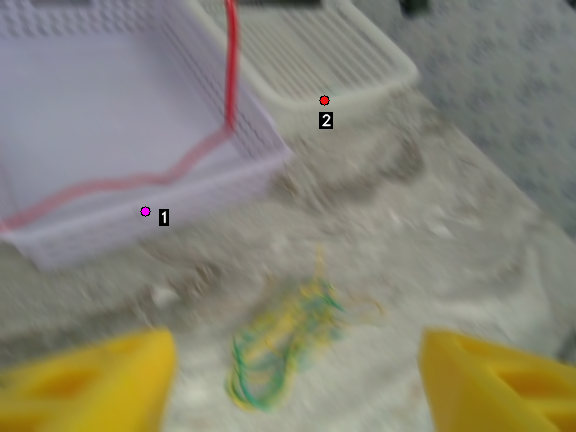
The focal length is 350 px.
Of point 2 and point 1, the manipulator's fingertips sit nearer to point 1.
